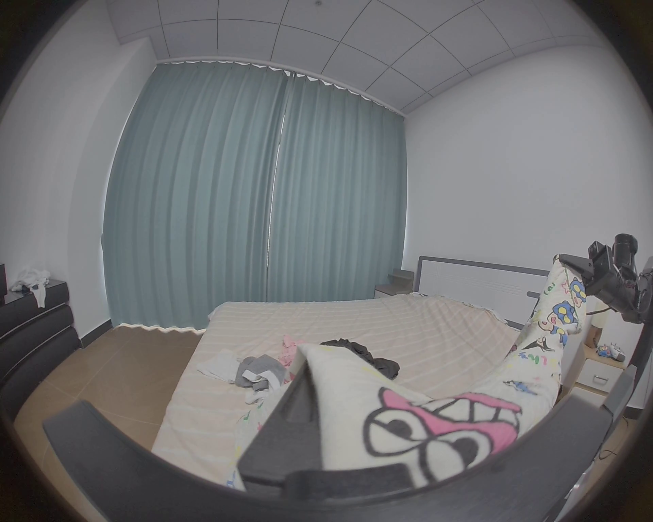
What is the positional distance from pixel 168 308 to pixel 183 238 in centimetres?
70.2

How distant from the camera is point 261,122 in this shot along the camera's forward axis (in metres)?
1.38

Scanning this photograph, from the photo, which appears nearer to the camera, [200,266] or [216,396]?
[216,396]

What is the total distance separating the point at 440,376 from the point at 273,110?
92.74 inches

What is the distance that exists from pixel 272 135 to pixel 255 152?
245 mm

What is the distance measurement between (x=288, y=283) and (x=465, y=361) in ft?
4.88

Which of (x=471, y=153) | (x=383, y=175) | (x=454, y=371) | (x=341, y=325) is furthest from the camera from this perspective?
(x=383, y=175)

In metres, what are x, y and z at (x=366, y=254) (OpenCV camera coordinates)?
(0.468, -0.074, 2.006)

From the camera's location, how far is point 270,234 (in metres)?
1.55

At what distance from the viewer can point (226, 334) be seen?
77.8 cm

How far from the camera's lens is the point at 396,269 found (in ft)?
7.17

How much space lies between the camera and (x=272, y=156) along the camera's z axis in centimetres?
147.0

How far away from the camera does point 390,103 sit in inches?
71.34

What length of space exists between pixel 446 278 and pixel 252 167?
214.8cm

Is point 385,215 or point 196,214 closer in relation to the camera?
point 196,214

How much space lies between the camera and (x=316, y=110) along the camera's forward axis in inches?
61.81

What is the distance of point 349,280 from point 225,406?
167.3 centimetres

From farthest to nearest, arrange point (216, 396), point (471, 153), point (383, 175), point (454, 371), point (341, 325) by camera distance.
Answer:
point (383, 175) > point (471, 153) > point (341, 325) > point (454, 371) > point (216, 396)

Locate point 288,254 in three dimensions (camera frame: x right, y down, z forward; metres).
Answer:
(-0.351, -0.060, 1.639)

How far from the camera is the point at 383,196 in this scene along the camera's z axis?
2001 mm

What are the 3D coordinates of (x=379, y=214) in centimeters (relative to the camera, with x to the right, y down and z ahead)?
(63.6, -55.7, 201.0)

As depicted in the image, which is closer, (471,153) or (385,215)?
(471,153)

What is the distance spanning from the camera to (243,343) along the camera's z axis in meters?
0.72
